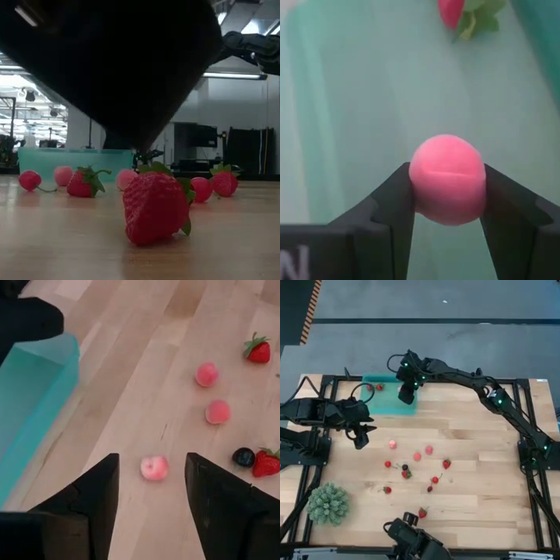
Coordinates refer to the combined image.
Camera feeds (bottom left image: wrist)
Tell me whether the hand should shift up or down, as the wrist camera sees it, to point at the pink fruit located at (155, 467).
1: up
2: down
2
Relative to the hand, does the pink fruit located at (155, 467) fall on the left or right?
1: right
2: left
1
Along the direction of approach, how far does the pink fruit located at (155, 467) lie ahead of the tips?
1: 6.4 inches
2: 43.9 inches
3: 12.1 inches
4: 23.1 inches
1
